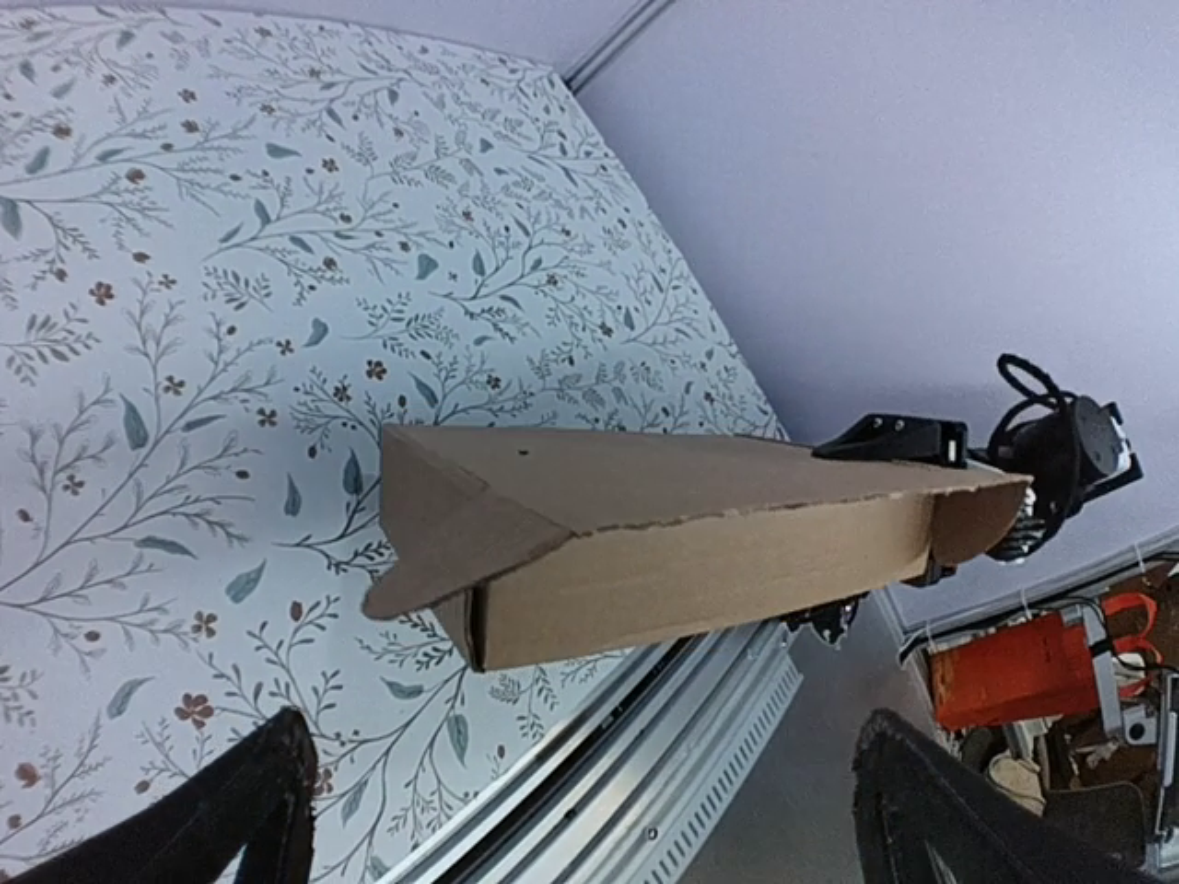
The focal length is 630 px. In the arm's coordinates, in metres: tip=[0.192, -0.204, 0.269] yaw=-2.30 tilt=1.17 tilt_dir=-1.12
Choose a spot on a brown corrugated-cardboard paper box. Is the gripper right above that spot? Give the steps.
Brown corrugated-cardboard paper box: pixel (555, 544)
Where the gripper would land: (237, 750)
Error right in the picture ~ 0.021 m
Error up in the picture ~ 0.056 m
Picture right, in the arm's axes = (cos(yaw), sin(yaw)) = (cos(-2.30), sin(-2.30)) = (-0.666, -0.746)
Picture up, in the arm's axes = (-sin(yaw), cos(yaw)) = (0.746, -0.666)
Move = error right * picture right + error up * picture up = 0.021 * (-0.666, -0.746) + 0.056 * (0.746, -0.666) = (0.028, -0.053) m
Goal = tip + move = (0.192, -0.204) + (0.028, -0.053) = (0.220, -0.257) m
Length of the move = sqrt(0.028**2 + (-0.053)**2) = 0.060 m
Lined up (within 0.02 m)? 0.060 >= 0.02, so no
